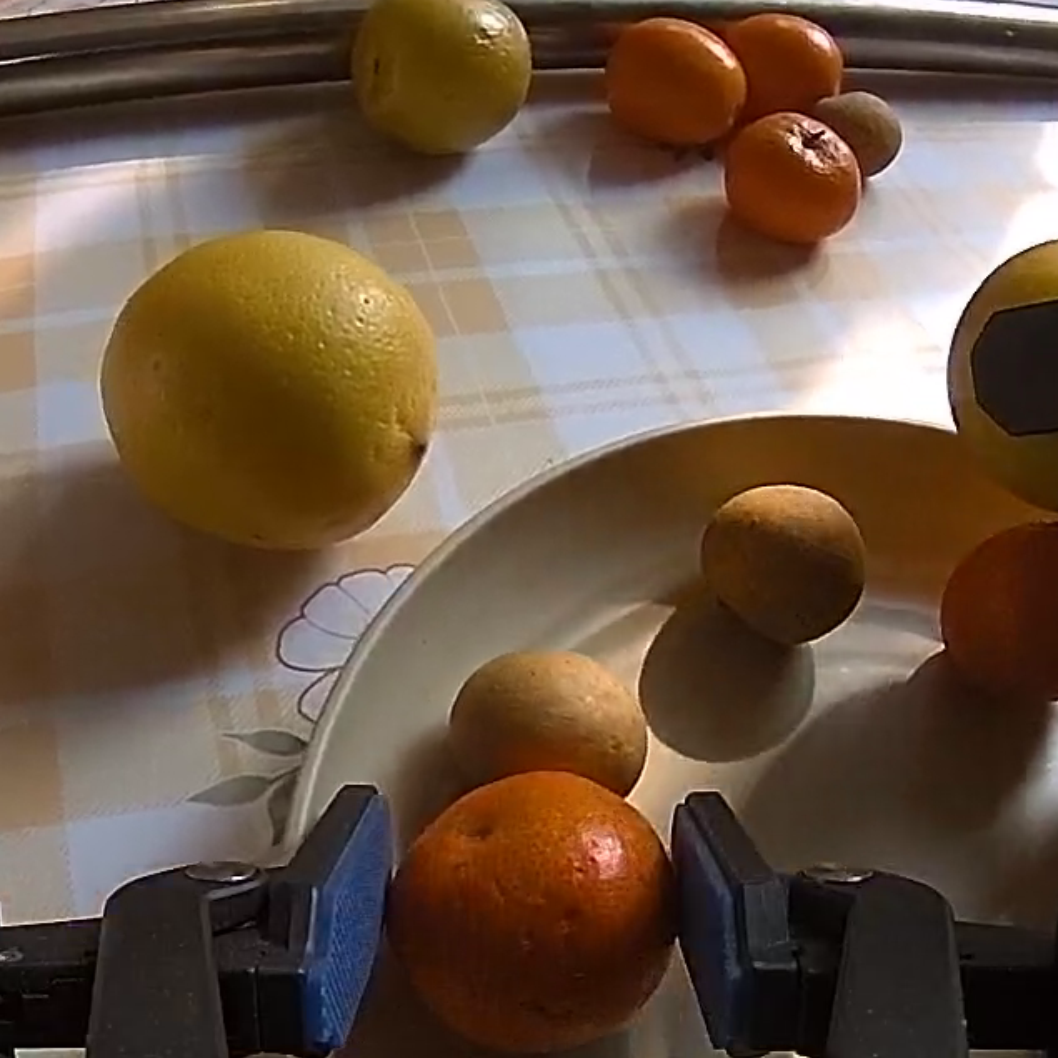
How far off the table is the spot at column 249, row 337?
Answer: 48 mm
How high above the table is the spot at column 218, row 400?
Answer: 41 mm
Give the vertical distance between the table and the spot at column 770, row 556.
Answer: 27 mm
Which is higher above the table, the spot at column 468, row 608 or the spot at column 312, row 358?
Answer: the spot at column 312, row 358
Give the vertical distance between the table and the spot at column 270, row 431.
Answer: 38 mm
